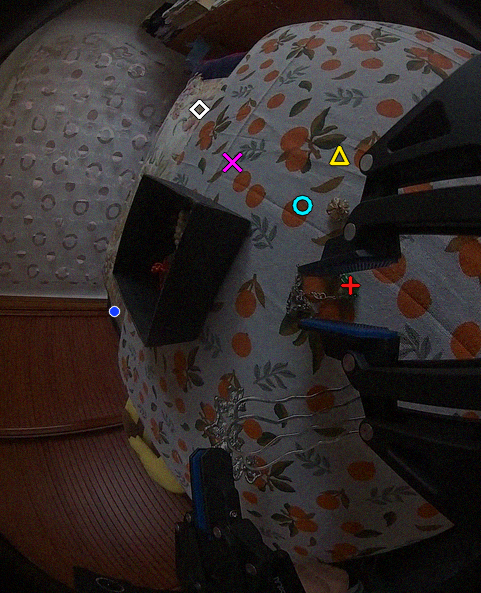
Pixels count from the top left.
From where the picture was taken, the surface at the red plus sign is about 12.1cm away.
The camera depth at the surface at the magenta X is 19.2cm.
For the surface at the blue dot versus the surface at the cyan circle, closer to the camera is the surface at the cyan circle.
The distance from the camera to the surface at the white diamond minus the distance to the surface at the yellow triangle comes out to 59.8cm.
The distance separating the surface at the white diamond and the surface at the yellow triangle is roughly 97.8cm.
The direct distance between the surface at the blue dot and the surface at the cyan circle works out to 115.0cm.
